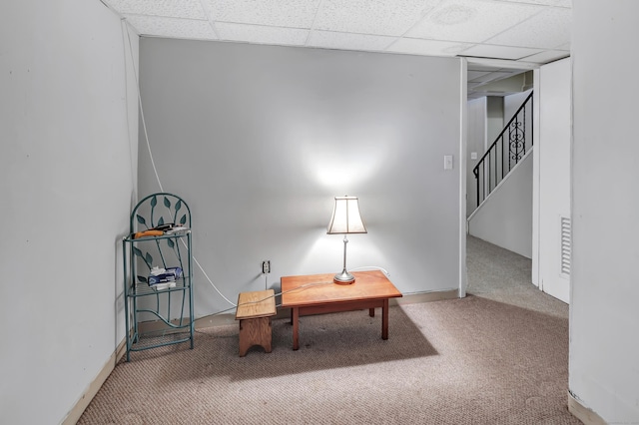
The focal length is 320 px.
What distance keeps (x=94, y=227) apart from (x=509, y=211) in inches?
207

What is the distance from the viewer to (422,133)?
2.94m

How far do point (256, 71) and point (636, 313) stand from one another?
272 cm

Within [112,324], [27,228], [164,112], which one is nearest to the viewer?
[27,228]

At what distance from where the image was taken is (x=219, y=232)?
2.59 m

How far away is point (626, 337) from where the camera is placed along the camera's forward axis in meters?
1.39

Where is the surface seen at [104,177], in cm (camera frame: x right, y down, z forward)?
(-130, -21, 193)

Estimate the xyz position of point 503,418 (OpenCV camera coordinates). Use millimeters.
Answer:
(932, 1044, 1612)

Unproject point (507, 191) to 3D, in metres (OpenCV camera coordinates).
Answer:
(2.94, -0.34, 4.98)

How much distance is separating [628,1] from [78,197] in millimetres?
2703

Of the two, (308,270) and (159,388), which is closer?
(159,388)

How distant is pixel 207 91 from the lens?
2502mm

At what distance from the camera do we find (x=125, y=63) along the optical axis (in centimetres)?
220

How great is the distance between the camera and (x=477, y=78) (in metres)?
4.48

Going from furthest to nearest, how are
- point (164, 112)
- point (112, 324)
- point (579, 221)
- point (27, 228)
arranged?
point (164, 112) > point (112, 324) > point (579, 221) > point (27, 228)

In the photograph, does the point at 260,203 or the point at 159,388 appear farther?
the point at 260,203

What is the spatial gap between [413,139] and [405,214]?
70cm

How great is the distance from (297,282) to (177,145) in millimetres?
1433

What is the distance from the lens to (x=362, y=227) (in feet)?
8.29

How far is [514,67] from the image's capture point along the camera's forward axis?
3.15 metres

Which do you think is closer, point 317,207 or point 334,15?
point 334,15

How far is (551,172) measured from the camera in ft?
10.2

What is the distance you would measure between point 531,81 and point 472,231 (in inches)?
107
